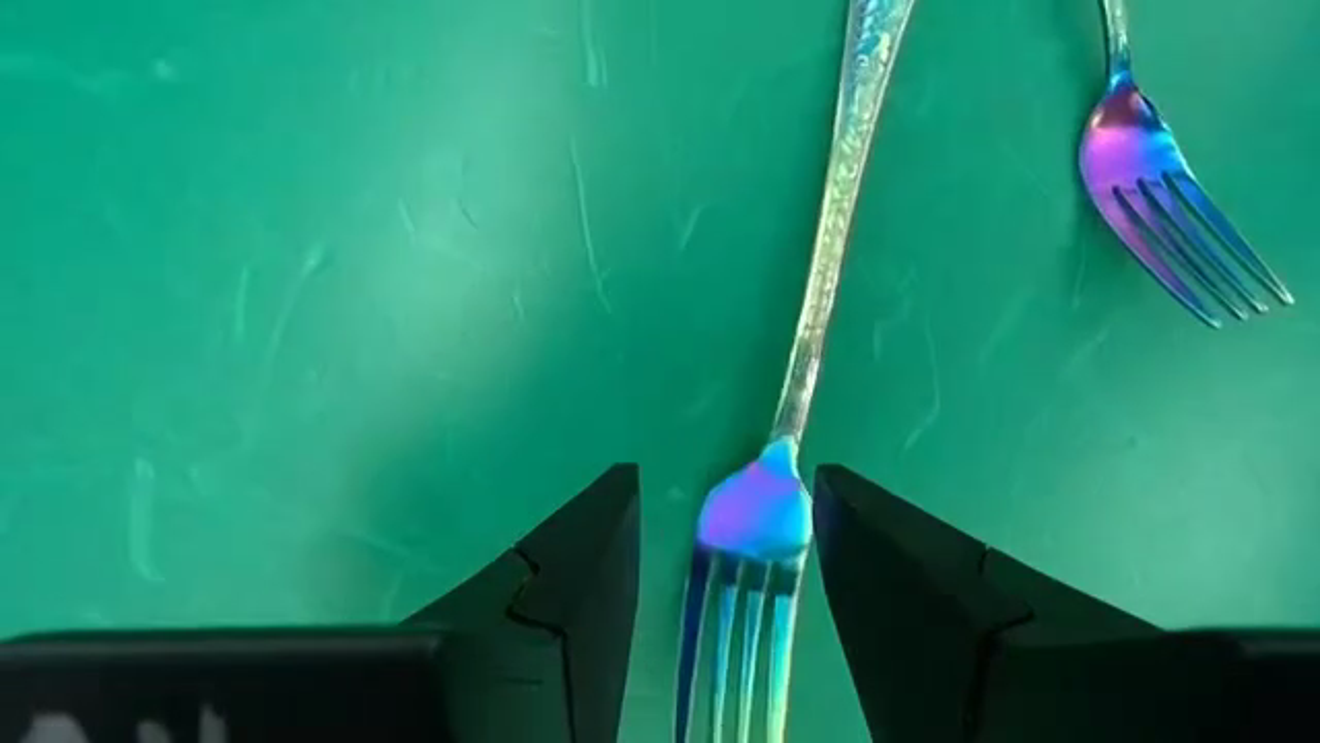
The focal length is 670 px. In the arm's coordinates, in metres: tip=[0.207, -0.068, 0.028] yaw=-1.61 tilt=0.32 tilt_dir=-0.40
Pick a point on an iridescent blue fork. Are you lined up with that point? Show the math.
Iridescent blue fork: pixel (795, 432)
Spot straight below the gripper: (695, 458)
Error right in the picture ≈ 0.022 m
Error up in the picture ≈ 0.005 m
Picture right, in the arm's axes = (cos(yaw), sin(yaw)) = (cos(-1.61), sin(-1.61)) = (-0.039, -0.999)
Picture up, in the arm's axes = (-sin(yaw), cos(yaw)) = (0.999, -0.039)
Move = error right × picture right + error up × picture up = 0.022 × (-0.039, -0.999) + 0.005 × (0.999, -0.039) = (0.004, -0.022) m
Goal = tip + move = (0.207, -0.068) + (0.004, -0.022) = (0.211, -0.090) m
Length of the move = √(0.004² + (-0.022)²) = 0.022 m
Lined up (within 0.02 m)? 0.022 ≥ 0.02, so no
